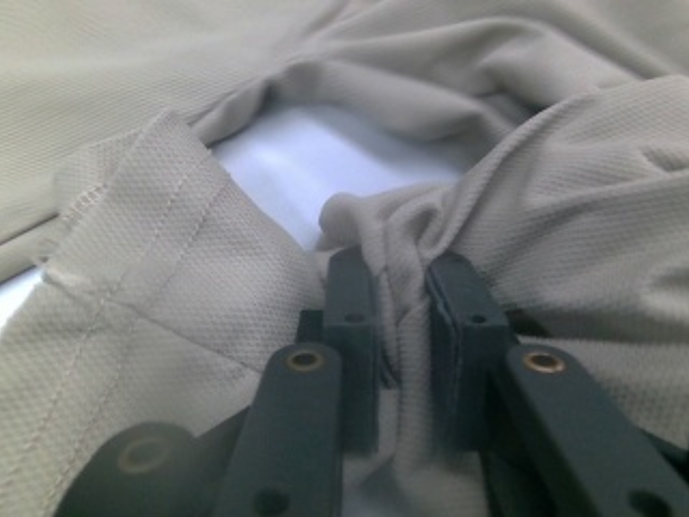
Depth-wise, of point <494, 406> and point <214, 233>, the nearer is point <494, 406>.
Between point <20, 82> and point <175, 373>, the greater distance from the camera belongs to point <20, 82>.
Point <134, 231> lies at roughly 0.096 m from the camera.
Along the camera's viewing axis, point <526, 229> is 0.094 m out.
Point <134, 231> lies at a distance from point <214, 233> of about 0.016 m.
